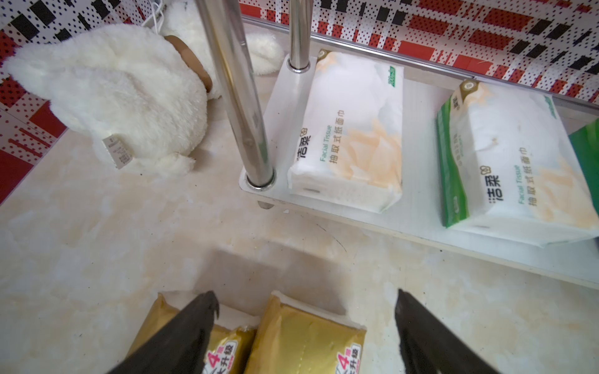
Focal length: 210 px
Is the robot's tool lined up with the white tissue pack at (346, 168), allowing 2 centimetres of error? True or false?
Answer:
False
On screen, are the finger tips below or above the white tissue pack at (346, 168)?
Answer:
Below
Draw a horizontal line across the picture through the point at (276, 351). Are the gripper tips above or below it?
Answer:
Above
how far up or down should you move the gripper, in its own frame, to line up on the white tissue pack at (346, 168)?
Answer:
Up: 2.7 centimetres
